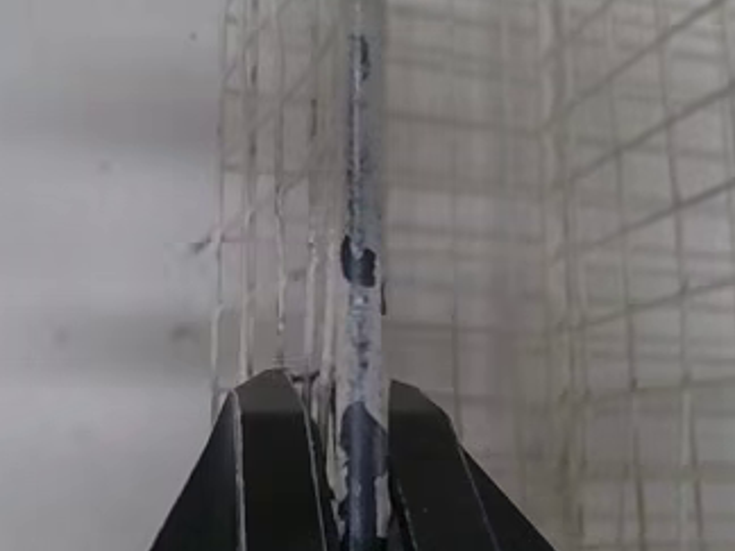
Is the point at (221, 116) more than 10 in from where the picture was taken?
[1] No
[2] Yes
1
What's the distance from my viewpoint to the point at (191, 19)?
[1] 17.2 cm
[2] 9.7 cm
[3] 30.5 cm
1
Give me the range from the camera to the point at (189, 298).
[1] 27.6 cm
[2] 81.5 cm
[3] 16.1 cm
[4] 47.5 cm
3
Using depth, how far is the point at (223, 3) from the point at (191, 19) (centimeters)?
0.7 cm
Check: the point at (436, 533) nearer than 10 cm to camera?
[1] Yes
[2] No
1
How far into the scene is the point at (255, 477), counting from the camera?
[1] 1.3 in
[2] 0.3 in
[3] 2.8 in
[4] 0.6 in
3
